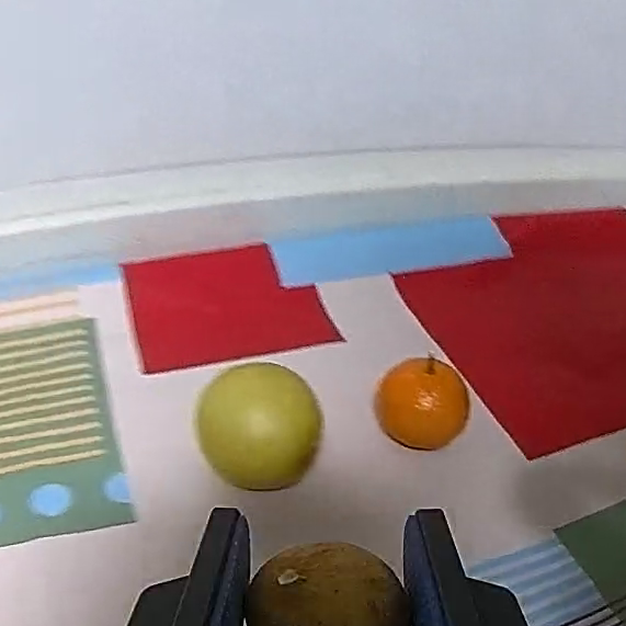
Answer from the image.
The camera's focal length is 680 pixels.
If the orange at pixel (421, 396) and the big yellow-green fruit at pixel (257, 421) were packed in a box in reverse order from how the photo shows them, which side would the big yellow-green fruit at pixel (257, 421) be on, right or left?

right

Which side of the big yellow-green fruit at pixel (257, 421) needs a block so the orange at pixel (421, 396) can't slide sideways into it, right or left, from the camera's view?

right

